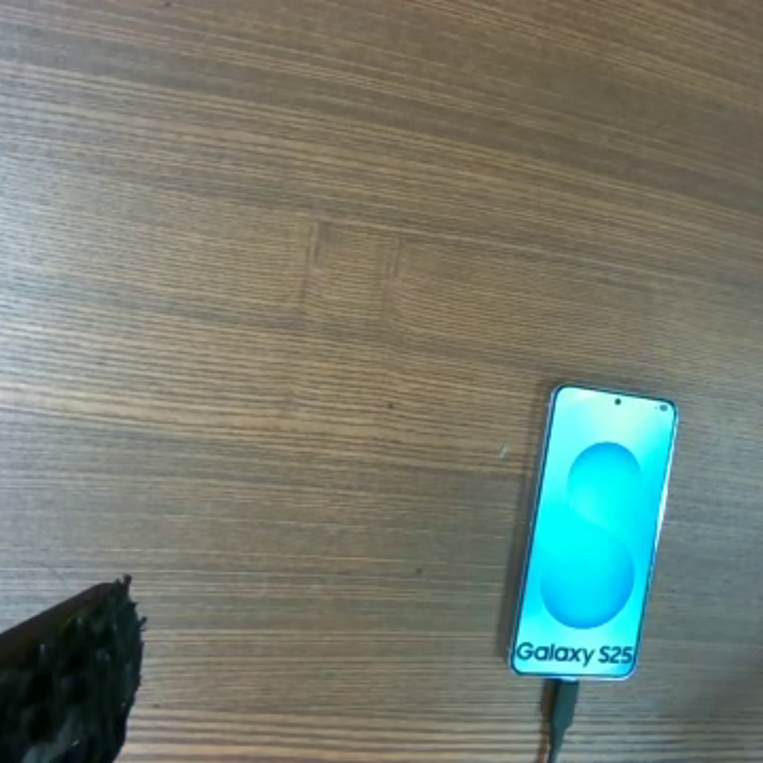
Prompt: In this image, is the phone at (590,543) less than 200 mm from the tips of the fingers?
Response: no

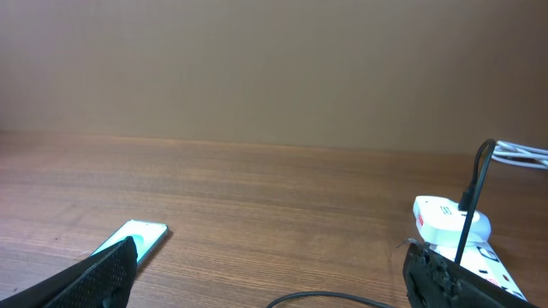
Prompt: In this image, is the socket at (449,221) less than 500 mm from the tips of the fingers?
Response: yes

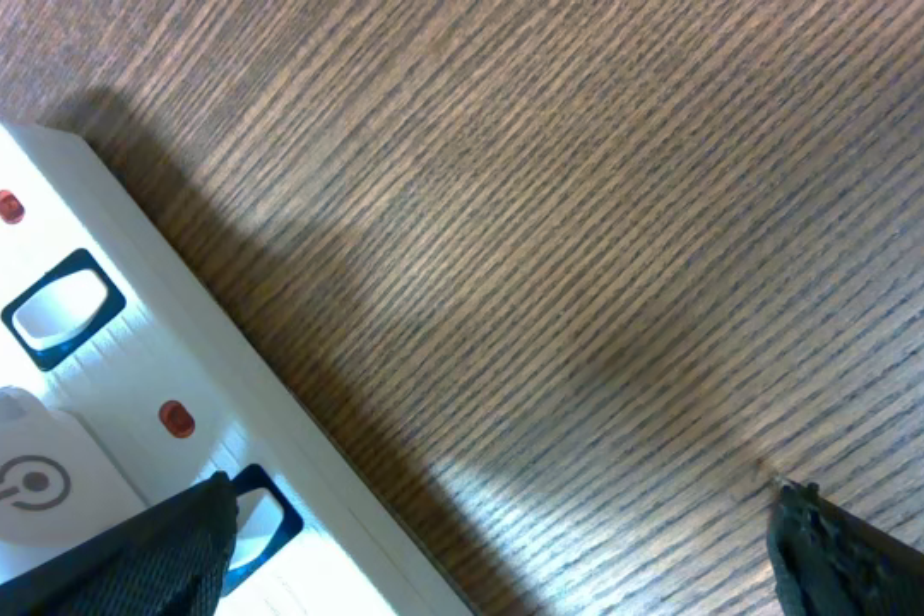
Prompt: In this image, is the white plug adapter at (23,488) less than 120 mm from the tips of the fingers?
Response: yes

